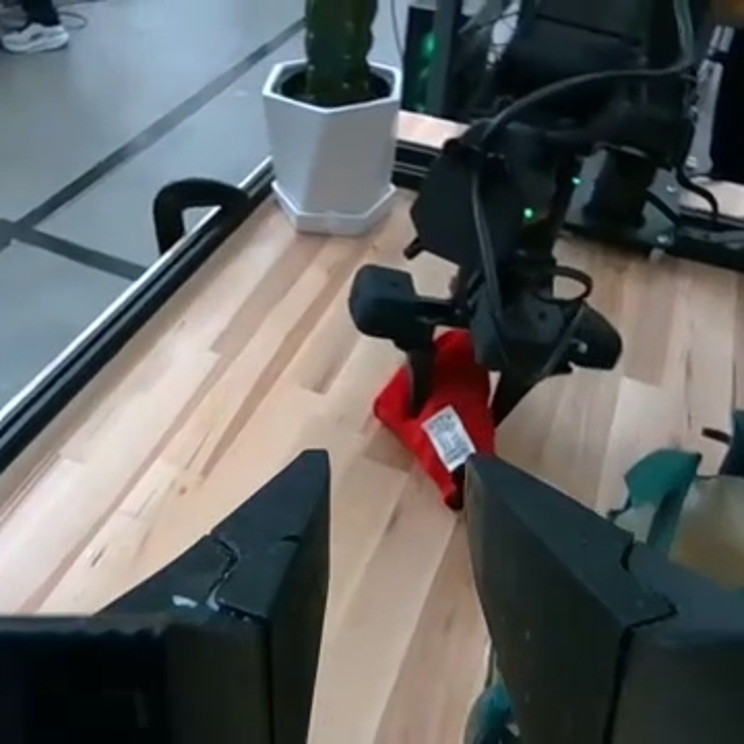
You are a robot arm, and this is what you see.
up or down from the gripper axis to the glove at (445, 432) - Down.
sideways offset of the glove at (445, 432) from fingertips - Right by 2.5 inches.
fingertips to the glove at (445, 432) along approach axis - 13.0 inches.
